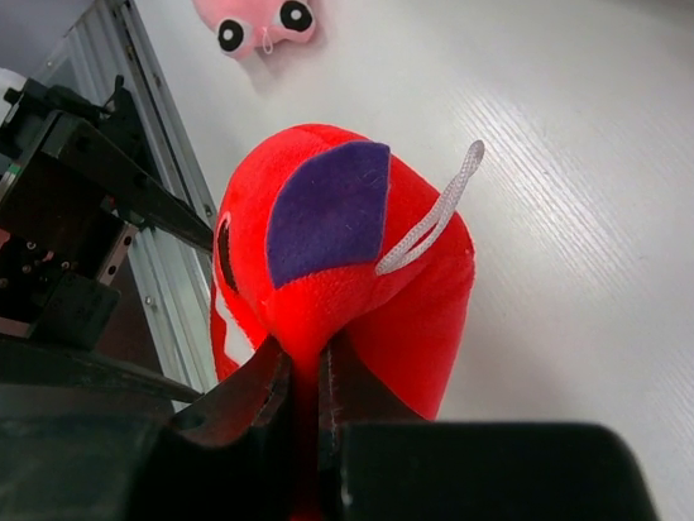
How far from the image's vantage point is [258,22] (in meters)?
0.464

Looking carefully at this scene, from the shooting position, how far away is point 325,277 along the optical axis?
4.76 inches

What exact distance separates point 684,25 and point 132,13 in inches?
25.34

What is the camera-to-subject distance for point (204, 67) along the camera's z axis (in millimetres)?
566

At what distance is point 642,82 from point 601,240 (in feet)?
0.370

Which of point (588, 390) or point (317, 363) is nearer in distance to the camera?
point (317, 363)

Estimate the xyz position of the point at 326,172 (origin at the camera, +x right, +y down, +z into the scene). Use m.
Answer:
(-0.005, -0.022, 0.127)

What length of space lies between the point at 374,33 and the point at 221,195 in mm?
217

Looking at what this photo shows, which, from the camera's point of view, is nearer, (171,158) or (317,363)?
(317,363)

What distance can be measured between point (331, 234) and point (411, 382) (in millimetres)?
53

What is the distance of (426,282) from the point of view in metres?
0.144

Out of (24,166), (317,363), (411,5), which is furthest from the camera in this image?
(411,5)

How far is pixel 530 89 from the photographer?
38.2 cm

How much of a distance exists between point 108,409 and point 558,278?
18.02 inches

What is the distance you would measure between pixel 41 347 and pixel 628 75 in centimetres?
40.0

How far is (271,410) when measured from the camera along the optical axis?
0.078 meters

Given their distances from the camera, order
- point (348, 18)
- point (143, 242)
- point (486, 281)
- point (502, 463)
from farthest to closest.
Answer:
point (143, 242)
point (348, 18)
point (486, 281)
point (502, 463)

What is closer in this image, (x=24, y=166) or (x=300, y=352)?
(x=300, y=352)

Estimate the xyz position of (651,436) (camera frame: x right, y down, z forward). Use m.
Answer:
(0.185, 0.107, 0.307)

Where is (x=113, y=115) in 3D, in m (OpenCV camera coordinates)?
(-0.291, -0.180, 0.608)

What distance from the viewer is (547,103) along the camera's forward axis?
37.3 cm

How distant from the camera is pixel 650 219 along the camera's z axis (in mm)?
329

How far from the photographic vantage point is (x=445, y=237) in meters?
0.145
